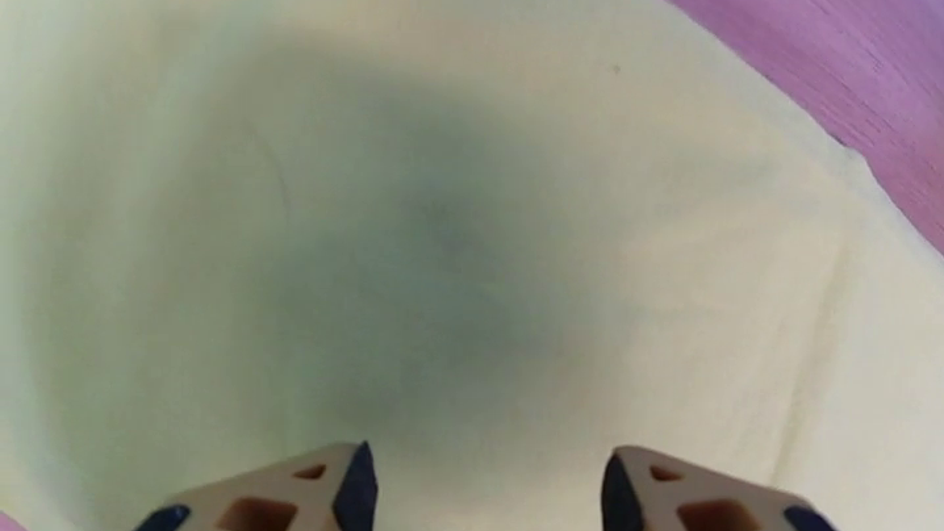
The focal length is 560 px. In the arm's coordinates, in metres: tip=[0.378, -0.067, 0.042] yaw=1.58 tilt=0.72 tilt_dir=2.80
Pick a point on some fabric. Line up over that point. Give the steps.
Fabric: at (527, 193)
Spot straight below the gripper: (466, 436)
Gap right in the picture ≈ 0.016 m
Gap up in the picture ≈ 0.059 m
Picture right, in the arm's axes = (cos(yaw), sin(yaw)) = (cos(1.58), sin(1.58)) = (-0.009, 1.000)
Picture up, in the arm's axes = (-sin(yaw), cos(yaw)) = (-1.000, -0.009)
Move = gap right * picture right + gap up * picture up = 0.016 * (-0.009, 1.000) + 0.059 * (-1.000, -0.009) = (-0.059, 0.015) m
New position = tip + move = (0.378, -0.067) + (-0.059, 0.015) = (0.319, -0.052) m
Length of the move = sqrt((-0.059)^2 + 0.015^2) = 0.061 m
Lined up before the move (within 0.02 m)? 0.061 >= 0.02, so no
